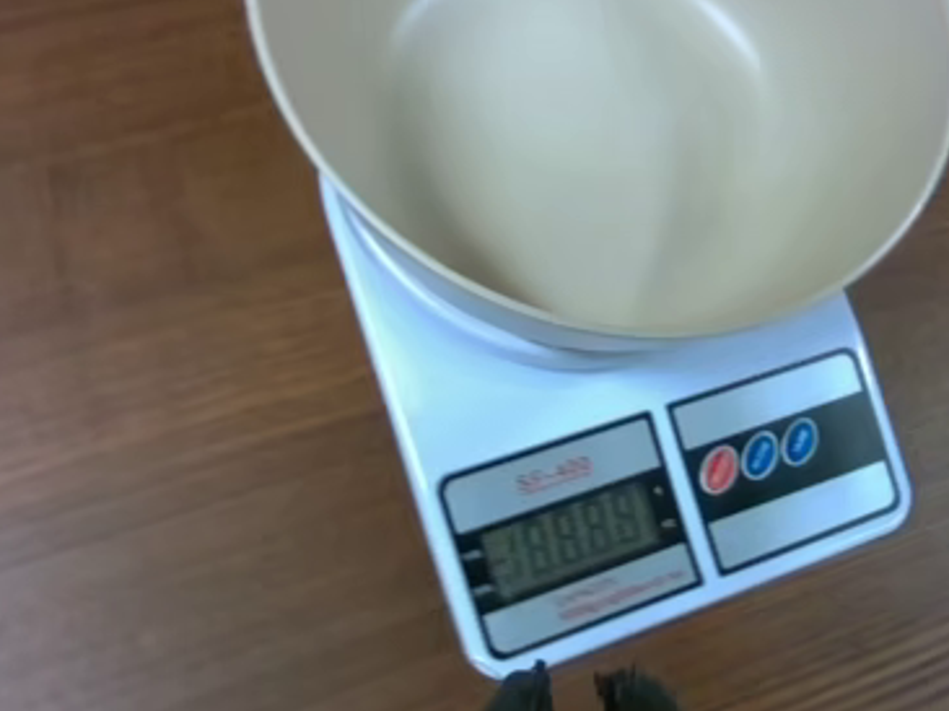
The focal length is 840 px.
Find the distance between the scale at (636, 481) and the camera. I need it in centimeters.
25.6
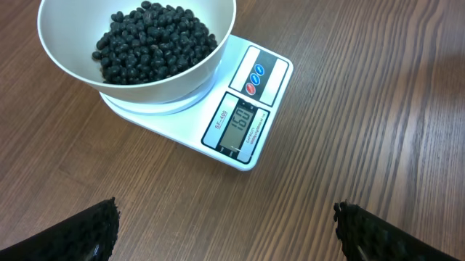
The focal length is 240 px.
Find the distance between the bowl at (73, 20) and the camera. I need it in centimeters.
22.9
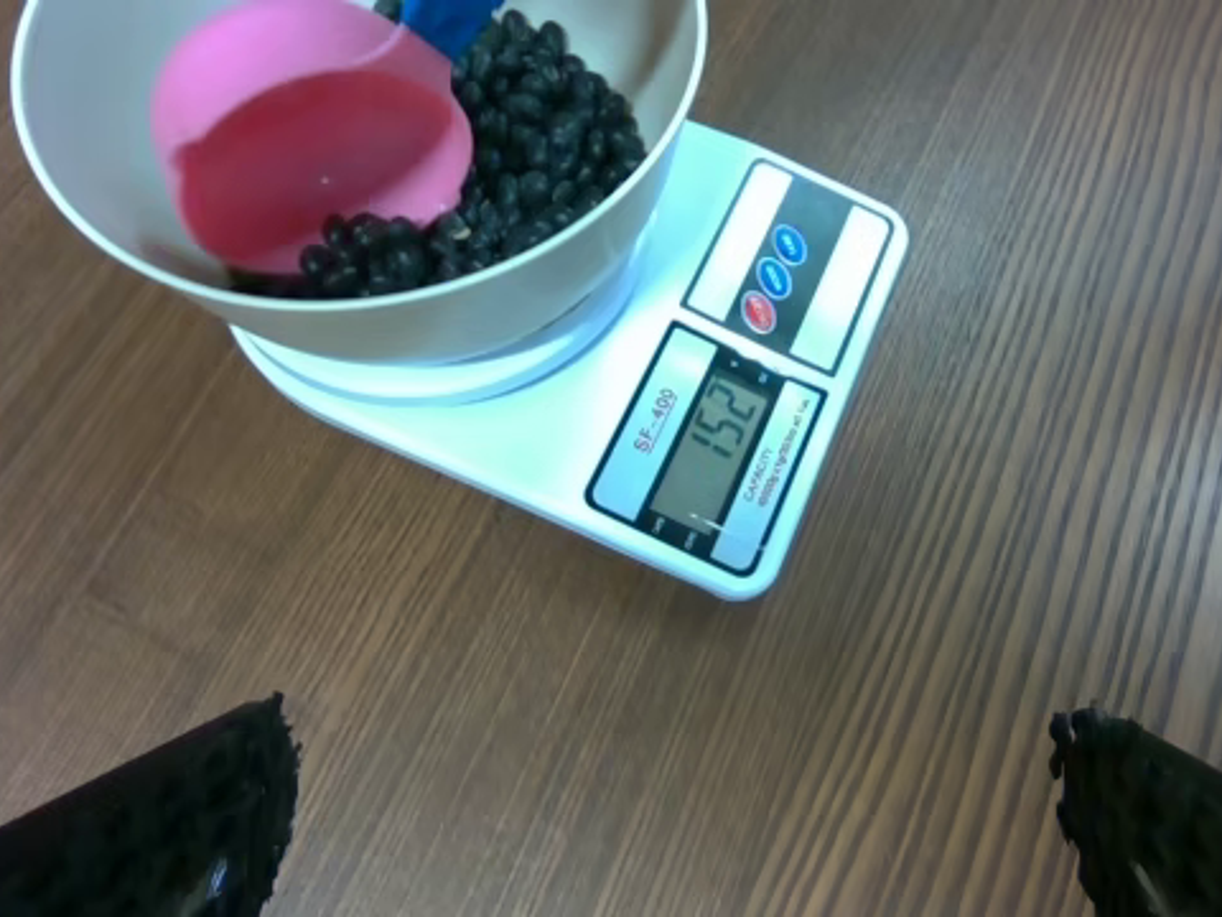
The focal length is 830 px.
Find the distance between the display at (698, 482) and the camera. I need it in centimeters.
25.4
